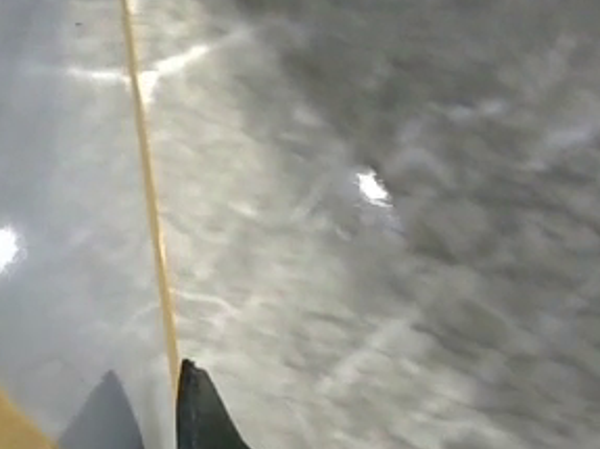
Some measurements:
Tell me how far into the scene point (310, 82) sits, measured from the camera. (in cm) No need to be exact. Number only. 29
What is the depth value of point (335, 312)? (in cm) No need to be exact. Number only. 29
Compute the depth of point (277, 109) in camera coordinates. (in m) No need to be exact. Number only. 0.30
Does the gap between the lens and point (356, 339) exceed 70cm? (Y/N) N
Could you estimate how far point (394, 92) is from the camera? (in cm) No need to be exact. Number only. 27
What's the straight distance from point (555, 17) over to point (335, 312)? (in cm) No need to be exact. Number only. 12
